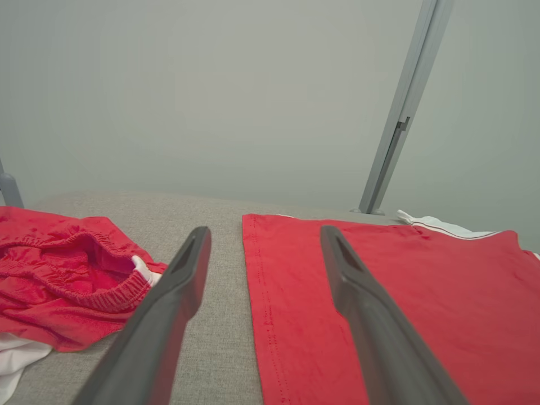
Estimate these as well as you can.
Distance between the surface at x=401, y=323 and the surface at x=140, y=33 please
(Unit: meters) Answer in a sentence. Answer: The real-world distance between the surface at x=401, y=323 and the surface at x=140, y=33 is approximately 0.722 m.
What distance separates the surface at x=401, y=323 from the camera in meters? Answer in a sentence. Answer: Relative to the camera, the surface at x=401, y=323 sits at a depth of 0.066 m.
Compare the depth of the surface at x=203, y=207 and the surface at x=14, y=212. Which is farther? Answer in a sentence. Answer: Measured from the camera, the farther of the surface at x=203, y=207 and the surface at x=14, y=212 is the surface at x=203, y=207.
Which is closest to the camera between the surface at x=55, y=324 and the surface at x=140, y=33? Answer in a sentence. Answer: Of the two, the surface at x=55, y=324 and the surface at x=140, y=33, the one nearest the camera is the surface at x=55, y=324.
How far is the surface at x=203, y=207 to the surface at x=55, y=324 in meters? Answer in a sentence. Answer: The segment joining the surface at x=203, y=207 and the surface at x=55, y=324 has a length of 0.247 m.
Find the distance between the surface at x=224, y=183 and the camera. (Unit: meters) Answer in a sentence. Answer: Looking through the camera, the surface at x=224, y=183 is about 0.756 m away.
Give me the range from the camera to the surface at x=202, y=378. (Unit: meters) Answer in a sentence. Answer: The surface at x=202, y=378 lies at roughly 0.195 m from the camera.
